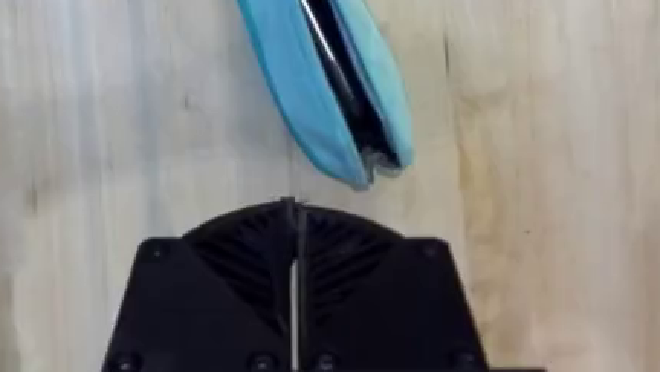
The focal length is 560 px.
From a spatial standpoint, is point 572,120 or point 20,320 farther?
point 572,120

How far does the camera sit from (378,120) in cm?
37.1

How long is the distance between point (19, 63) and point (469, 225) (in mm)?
378

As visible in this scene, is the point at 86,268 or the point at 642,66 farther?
the point at 642,66

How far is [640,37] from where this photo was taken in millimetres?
467

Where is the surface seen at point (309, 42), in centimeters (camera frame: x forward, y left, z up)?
(36.0, 1.4, 9.3)

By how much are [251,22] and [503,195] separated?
24.0cm

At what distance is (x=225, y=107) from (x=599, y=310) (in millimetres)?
338

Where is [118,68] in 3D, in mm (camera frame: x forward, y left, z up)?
(426, 167, 93)

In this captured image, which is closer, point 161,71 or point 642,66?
point 161,71

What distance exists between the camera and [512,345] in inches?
18.06

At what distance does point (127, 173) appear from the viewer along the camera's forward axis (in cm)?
42.8

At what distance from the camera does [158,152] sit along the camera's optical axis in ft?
1.410

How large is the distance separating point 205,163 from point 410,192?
0.536 feet

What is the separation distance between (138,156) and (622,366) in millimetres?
418

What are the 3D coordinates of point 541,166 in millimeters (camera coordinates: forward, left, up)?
(459, -168, 16)

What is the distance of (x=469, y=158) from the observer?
1.488 feet

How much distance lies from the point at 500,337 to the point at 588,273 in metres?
0.088

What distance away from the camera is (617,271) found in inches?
18.36

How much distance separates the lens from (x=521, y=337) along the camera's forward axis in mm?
459

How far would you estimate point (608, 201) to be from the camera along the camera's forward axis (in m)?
0.465
